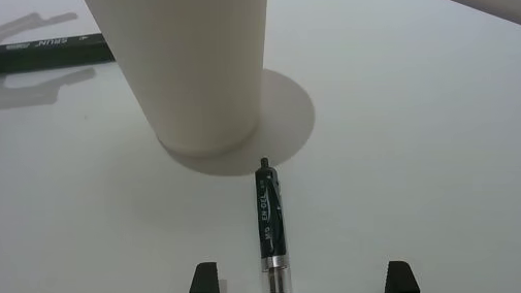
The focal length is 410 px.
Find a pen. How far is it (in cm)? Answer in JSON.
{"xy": [275, 270], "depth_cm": 18.0}
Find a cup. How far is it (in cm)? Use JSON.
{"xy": [176, 7], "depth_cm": 14.5}
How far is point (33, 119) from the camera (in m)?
0.251
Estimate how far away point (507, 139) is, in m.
0.237
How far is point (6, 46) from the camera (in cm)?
26.8
